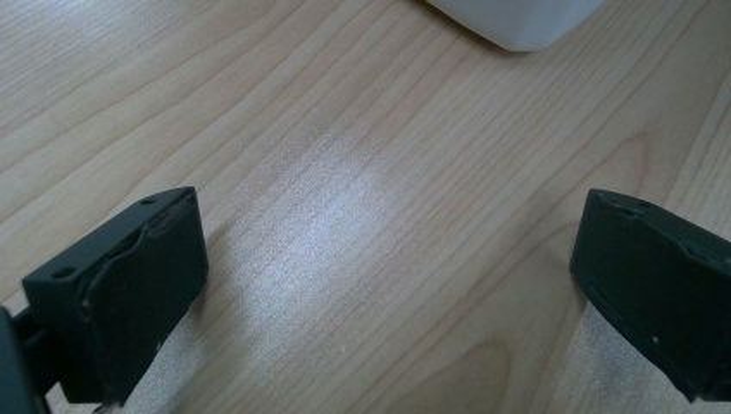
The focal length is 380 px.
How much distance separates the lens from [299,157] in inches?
4.41

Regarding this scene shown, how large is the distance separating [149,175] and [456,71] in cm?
10.2

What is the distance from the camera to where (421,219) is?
10.5cm

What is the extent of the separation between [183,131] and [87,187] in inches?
1.21

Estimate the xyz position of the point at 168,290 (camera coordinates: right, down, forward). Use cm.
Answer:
(-3.8, 1.6, 7.2)

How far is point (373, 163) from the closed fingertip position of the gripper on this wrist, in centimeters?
1.7

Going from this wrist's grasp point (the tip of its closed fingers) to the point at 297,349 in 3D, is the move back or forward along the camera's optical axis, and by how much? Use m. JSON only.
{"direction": "back", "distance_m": 0.020}

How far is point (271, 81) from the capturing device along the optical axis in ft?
0.402

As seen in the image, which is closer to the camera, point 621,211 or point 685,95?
point 621,211

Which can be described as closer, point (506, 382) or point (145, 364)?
point (145, 364)

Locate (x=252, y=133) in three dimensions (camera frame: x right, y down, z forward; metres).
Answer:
(-0.035, -0.023, 0.115)

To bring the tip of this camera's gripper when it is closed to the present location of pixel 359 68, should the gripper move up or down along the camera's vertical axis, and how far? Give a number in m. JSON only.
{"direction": "up", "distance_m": 0.049}

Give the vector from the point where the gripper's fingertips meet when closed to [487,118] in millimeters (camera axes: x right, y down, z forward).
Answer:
(29, -30, 8)

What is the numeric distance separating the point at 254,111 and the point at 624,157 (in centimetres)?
11.6

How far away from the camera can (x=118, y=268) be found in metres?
0.059

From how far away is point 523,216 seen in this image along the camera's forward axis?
0.107 meters

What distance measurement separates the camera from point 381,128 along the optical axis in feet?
0.383

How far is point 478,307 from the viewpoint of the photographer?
0.317ft

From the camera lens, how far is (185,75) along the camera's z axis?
12.3 centimetres

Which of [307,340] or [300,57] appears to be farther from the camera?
[300,57]

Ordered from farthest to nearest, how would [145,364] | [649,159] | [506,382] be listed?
[649,159] → [506,382] → [145,364]

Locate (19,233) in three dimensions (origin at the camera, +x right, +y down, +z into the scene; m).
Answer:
(-0.094, 0.007, 0.100)

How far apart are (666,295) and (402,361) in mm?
56

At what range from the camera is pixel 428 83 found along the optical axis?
0.124m

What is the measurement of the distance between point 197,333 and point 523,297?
84 millimetres

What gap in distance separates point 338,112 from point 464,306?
6.9cm

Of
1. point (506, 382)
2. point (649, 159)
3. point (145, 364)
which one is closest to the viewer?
point (145, 364)
